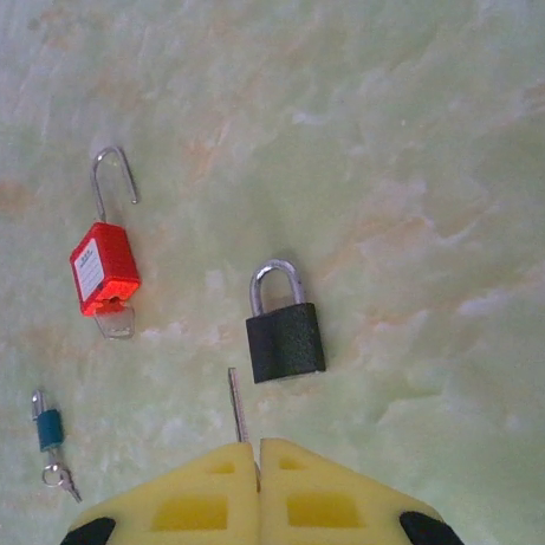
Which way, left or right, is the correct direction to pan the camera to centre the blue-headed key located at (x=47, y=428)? Left
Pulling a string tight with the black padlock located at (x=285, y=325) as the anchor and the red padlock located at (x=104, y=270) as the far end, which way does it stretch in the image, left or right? Left
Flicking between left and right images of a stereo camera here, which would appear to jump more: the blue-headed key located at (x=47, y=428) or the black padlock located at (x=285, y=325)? The black padlock
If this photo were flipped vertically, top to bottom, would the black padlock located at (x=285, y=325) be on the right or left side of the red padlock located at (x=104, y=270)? Right
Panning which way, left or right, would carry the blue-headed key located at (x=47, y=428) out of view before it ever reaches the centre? Right
